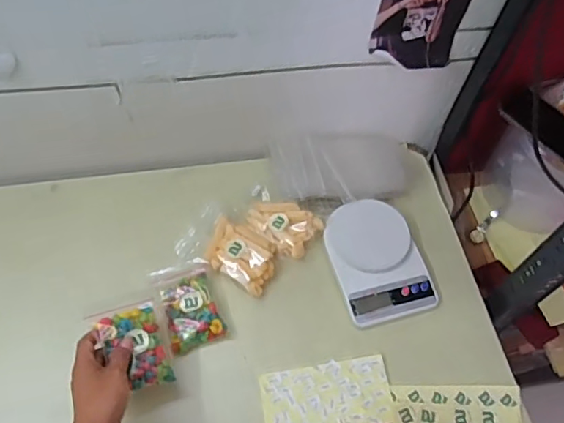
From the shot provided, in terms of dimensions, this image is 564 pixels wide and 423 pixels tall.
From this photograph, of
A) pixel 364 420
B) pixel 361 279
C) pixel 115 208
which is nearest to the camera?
pixel 364 420

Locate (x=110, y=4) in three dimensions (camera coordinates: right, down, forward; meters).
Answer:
(-0.192, -0.233, 0.598)

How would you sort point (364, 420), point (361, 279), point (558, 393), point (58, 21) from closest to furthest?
point (58, 21)
point (364, 420)
point (361, 279)
point (558, 393)

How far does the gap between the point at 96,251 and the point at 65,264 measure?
47 mm

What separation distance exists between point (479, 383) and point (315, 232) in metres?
0.30

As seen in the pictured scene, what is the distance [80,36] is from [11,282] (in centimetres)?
35.1

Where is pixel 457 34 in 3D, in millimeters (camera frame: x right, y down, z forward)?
(237, -240, 718)

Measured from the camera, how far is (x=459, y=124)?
2.663 feet

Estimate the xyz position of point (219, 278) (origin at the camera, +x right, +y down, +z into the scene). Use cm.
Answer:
(-8.8, 9.5, 75.1)

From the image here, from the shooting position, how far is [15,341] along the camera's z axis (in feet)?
2.31

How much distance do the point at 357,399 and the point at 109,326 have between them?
0.32 metres

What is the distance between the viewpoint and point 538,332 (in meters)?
0.82

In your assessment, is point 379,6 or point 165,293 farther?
point 165,293

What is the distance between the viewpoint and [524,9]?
2.158 ft

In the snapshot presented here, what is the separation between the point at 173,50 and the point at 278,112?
18.0 cm

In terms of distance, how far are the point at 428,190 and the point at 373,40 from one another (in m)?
0.27

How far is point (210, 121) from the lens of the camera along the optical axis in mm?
783

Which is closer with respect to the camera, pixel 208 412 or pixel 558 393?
pixel 208 412

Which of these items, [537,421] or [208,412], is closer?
[208,412]

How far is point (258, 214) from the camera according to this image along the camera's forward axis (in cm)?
80.0

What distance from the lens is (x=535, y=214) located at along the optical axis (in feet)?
2.84

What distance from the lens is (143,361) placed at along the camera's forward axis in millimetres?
628

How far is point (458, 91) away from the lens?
808 mm
